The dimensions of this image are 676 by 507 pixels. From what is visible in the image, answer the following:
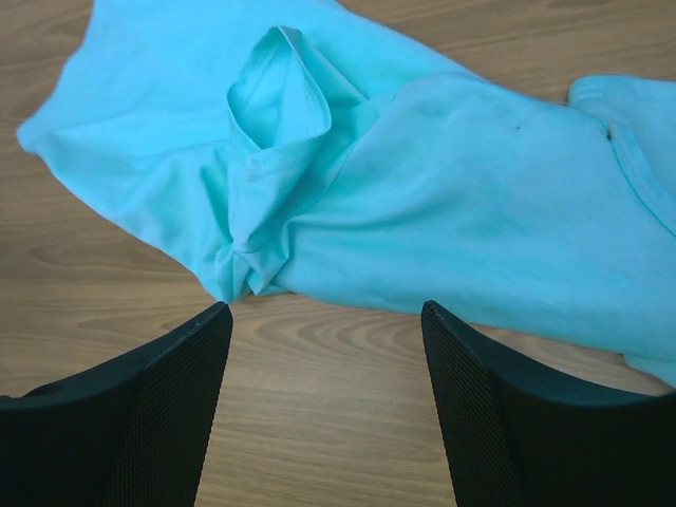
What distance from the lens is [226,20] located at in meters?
0.329

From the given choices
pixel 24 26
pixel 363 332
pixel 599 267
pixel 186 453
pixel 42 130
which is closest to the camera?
pixel 186 453

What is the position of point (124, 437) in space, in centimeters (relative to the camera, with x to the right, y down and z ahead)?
(-4.1, 3.4, 7.7)

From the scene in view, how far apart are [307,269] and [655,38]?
248mm

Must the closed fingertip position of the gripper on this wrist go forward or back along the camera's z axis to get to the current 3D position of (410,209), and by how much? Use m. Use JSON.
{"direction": "forward", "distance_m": 0.101}

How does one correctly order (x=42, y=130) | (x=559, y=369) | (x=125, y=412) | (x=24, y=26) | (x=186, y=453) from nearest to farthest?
(x=125, y=412) < (x=186, y=453) < (x=559, y=369) < (x=42, y=130) < (x=24, y=26)

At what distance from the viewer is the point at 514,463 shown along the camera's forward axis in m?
0.071

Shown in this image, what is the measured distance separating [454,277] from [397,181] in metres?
0.067

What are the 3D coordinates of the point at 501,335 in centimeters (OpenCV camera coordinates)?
(10.0, 5.0, 25.8)

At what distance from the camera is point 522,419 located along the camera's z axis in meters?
0.068

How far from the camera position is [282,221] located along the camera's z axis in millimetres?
274

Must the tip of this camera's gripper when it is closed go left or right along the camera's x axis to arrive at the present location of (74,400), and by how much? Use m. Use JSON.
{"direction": "left", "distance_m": 0.037}

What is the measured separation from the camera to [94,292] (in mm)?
372

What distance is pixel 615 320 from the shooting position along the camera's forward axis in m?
0.211

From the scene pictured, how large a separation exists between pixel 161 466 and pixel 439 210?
0.648 ft

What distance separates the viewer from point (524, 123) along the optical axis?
0.712ft

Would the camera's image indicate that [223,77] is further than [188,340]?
Yes

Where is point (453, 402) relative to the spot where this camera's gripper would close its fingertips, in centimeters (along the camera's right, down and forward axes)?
(3.6, 2.0, -3.9)

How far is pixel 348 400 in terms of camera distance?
289mm

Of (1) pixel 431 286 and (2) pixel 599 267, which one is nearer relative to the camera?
(2) pixel 599 267

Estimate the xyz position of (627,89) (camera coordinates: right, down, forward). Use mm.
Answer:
(163, -95, 233)

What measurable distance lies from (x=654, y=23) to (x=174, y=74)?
1.118ft

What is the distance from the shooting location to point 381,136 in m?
0.250

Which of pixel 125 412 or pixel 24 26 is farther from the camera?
pixel 24 26

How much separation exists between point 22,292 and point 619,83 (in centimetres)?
52.0

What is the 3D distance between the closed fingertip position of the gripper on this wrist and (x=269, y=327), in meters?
0.173

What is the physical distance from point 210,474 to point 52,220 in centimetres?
28.1
